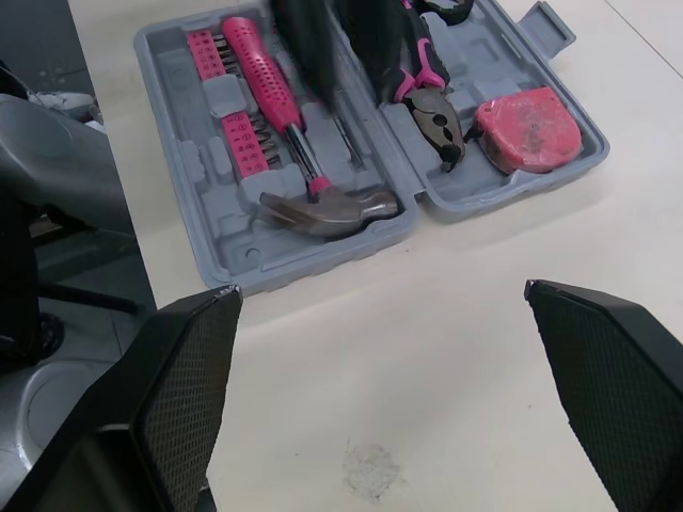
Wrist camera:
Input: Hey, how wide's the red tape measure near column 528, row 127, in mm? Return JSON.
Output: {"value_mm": 59}
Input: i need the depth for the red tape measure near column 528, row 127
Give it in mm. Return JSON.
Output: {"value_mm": 252}
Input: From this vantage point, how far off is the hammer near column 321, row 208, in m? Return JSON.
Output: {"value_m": 0.220}
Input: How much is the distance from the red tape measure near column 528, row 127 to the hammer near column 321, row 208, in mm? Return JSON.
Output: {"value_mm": 138}
